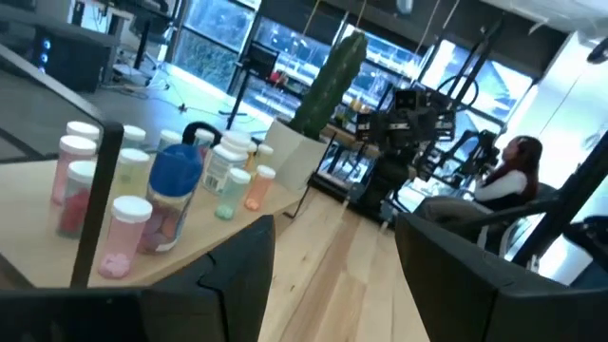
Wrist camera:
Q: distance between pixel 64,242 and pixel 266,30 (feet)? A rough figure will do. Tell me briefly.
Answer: The distance is about 15ft.
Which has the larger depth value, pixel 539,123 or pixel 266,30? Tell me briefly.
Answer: Pixel 266,30 is further.
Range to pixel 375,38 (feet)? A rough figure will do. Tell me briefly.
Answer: Roughly 13ft.
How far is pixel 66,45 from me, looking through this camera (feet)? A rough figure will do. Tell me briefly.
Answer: Its depth is about 9ft.
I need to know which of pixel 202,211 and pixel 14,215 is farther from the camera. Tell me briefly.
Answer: Pixel 202,211, I'd say.
